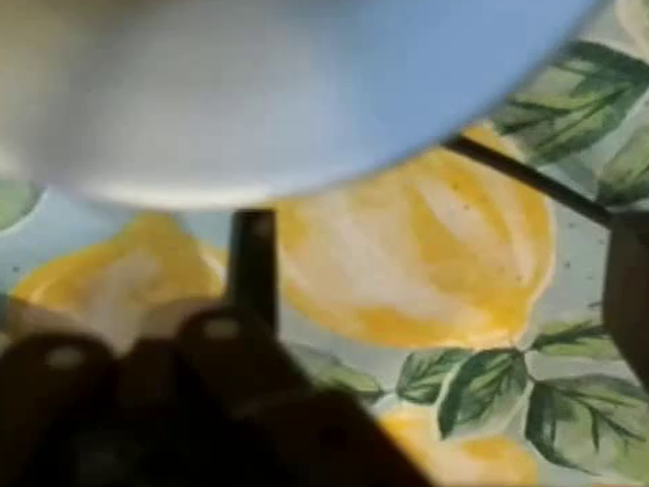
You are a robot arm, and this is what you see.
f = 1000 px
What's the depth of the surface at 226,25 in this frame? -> 4.6in.
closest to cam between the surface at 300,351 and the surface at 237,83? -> The surface at 237,83.
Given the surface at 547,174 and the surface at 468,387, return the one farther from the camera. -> The surface at 468,387.
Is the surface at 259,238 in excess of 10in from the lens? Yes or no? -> No.
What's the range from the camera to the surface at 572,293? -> 10.3in.
